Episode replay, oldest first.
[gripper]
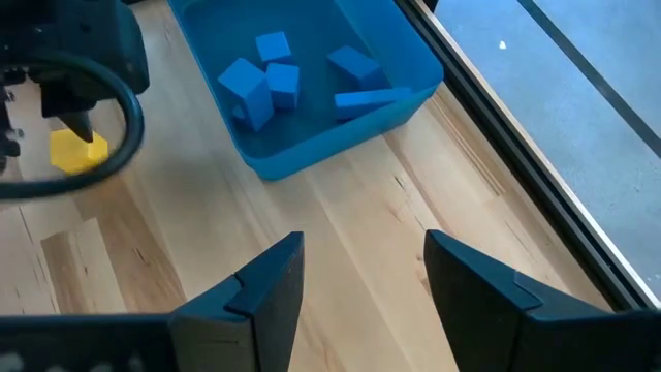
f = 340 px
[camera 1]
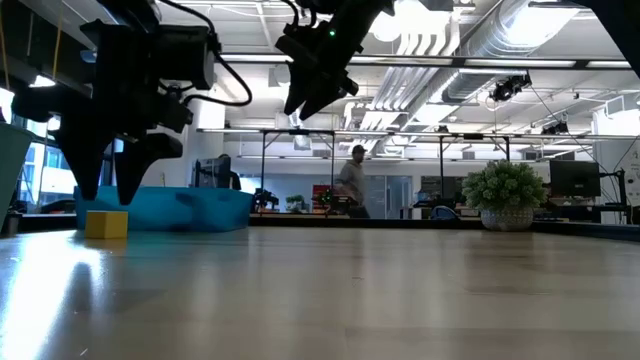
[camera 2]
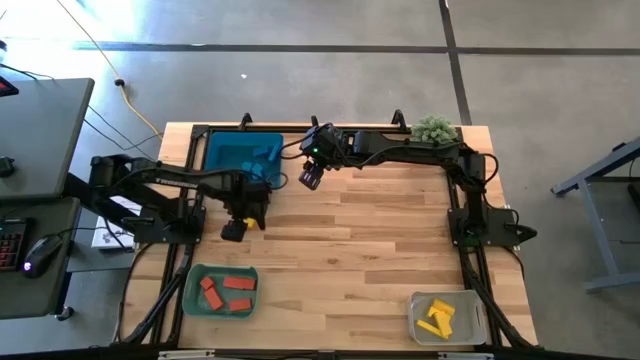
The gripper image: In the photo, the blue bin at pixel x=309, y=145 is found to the left of the gripper.
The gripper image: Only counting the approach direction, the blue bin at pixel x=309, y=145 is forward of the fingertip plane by 164 mm.
